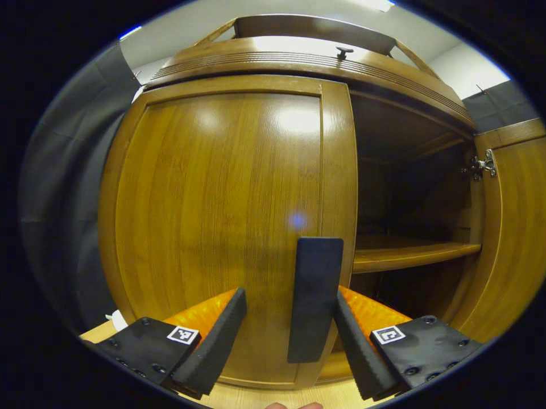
- Which is nearer to the camera, would you say: the spot at (x=253, y=244) or the spot at (x=309, y=76)? Answer in a sentence.
- Depth-wise, of the spot at (x=253, y=244) and the spot at (x=309, y=76), the nearer is the spot at (x=253, y=244).
- Which is nearer to the camera, would you say: the spot at (x=392, y=182) or the spot at (x=220, y=191)? Answer in a sentence.
- Depth-wise, of the spot at (x=392, y=182) and the spot at (x=220, y=191), the nearer is the spot at (x=220, y=191).
- depth of the shelf located at (x=414, y=255)
Round it. Answer in a sentence.
- Measured from the camera, the shelf located at (x=414, y=255) is 15 centimetres away.
- Give me the range from the camera to the spot at (x=236, y=97). Round it. Answer in a sentence.
- Along the camera's viewing axis, the spot at (x=236, y=97) is 15 centimetres out.
- Find the depth of the spot at (x=271, y=122). Round it. Answer in a sentence.
- From the viewpoint of this photo, the spot at (x=271, y=122) is 14 centimetres away.
- what is distance of the spot at (x=272, y=221) to the camera
Round it. Answer in a sentence.
- From where the picture was taken, the spot at (x=272, y=221) is about 14 centimetres away.
